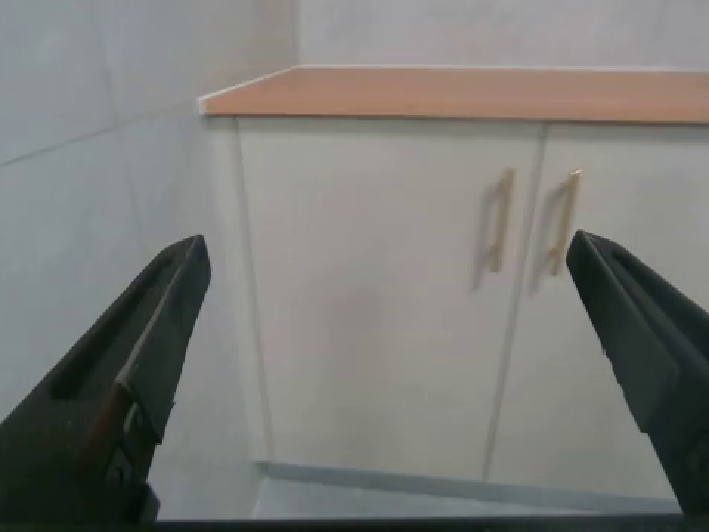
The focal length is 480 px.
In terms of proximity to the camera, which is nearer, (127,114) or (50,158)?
(50,158)

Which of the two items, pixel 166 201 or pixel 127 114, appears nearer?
pixel 127 114

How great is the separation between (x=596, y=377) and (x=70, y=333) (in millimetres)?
752

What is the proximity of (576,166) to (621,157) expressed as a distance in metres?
0.06

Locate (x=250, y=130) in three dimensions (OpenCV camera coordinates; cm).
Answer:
(-14.1, -18.2, 64.9)

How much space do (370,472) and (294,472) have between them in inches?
7.32

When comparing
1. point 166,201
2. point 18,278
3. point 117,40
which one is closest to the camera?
point 18,278

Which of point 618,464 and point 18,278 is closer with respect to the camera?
point 18,278

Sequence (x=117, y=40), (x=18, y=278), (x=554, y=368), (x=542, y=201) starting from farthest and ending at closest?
(x=554, y=368) > (x=542, y=201) > (x=117, y=40) > (x=18, y=278)

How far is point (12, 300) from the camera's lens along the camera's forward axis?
1.152 ft

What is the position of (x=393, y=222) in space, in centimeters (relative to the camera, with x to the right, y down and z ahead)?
(5.6, -6.1, 68.6)

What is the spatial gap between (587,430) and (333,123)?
677mm

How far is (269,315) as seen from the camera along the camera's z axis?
0.77 metres

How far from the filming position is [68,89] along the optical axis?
1.302 ft

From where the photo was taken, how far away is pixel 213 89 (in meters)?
0.67

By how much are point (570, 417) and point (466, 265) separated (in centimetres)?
35.6

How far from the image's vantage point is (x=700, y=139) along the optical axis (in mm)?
603

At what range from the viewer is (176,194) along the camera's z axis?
581 millimetres

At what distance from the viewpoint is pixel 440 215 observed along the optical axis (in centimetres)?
67.6

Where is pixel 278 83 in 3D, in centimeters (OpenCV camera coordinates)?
(-12.9, -30.7, 81.1)

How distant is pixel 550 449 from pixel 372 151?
0.62 m

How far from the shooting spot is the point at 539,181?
0.65 metres

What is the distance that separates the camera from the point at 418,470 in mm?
899
